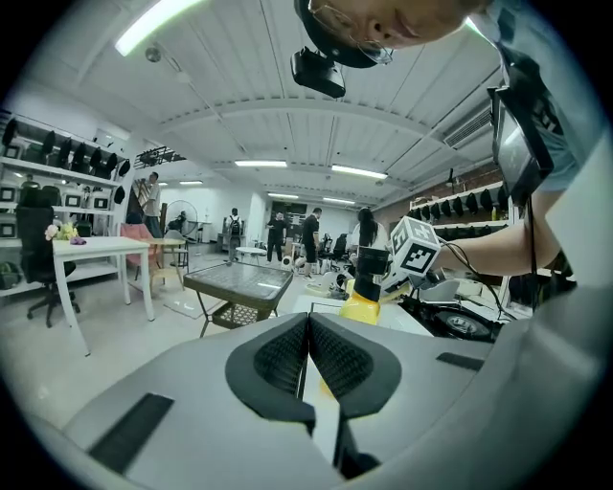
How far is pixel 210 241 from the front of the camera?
4749mm

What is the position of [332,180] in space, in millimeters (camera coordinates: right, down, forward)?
(834, -1945, 4287)

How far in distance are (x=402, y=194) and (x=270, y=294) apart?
4.517m

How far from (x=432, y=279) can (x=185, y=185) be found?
6870 millimetres

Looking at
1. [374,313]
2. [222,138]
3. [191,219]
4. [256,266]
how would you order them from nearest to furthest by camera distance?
[374,313], [256,266], [222,138], [191,219]

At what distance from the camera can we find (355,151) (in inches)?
107.67

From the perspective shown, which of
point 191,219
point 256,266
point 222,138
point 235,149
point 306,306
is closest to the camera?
point 306,306

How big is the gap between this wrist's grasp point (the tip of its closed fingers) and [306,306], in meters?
0.329

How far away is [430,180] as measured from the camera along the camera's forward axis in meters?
2.599

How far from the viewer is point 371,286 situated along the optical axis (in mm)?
139

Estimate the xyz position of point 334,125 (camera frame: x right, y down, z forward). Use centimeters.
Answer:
(48.8, -199.7, 205.9)

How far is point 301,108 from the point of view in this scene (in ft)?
5.189

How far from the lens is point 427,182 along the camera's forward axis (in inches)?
106.23

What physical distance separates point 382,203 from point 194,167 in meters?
6.532

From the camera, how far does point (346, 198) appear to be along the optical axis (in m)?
4.811

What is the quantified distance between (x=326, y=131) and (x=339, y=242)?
11.111 ft

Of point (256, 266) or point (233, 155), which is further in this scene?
point (233, 155)

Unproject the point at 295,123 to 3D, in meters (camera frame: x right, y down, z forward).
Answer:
(-0.188, -2.104, 2.142)

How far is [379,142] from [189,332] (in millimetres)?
3910

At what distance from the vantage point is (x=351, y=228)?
5.003 m

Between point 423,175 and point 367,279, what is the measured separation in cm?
438.3

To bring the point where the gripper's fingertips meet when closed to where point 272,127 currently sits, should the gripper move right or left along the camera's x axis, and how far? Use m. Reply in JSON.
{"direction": "left", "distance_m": 0.642}

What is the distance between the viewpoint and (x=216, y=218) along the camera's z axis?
4.672 metres

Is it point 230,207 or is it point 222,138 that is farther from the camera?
point 230,207

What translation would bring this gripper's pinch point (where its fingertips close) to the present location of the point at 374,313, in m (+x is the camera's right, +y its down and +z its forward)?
(0.066, 0.023, 0.028)

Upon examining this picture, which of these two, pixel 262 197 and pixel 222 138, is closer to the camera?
pixel 222 138

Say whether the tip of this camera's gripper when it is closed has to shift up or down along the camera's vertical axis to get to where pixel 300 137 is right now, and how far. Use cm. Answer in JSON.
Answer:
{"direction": "up", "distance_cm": 216.0}
